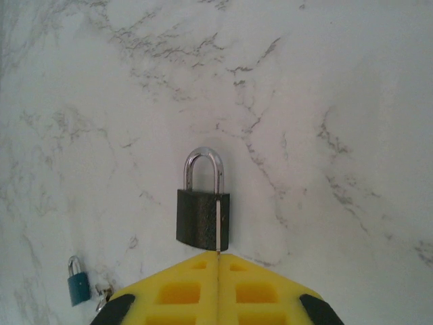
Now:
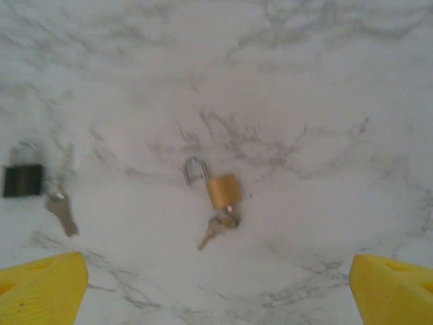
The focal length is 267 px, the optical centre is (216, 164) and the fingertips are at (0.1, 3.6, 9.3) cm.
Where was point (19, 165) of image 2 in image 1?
[194, 190]
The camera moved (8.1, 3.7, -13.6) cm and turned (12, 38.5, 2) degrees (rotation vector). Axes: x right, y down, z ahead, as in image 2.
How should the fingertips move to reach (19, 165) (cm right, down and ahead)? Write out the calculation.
Match in image 1: (194, 190)
Lens distortion: small
Corrected for the turn = (194, 190) rotated by (-12, -38.5, -2) degrees = (-42, 278)
Disparity in y = 278 - 165 = 113 px
Pixels from centre = 278 - 164 = 114 px
Depth = (focal length × move down - pixels from centre × move ahead) / disparity = (267 × 3.7 - 114 × (-13.6)) / 113 = (987.9 - (-1550.4)) / 113 = 2538.3 / 113 = 22.5 cm
Right of the camera ≈ -16.8 cm
Down from the camera ≈ 0.1 cm
Offset = (right, down, depth) - fingertips = (-16.8, 0.1, 22.5) - (0.1, 3.6, 9.3) = (-16.9, -3.5, 13.2) cm
Between the fingers? no
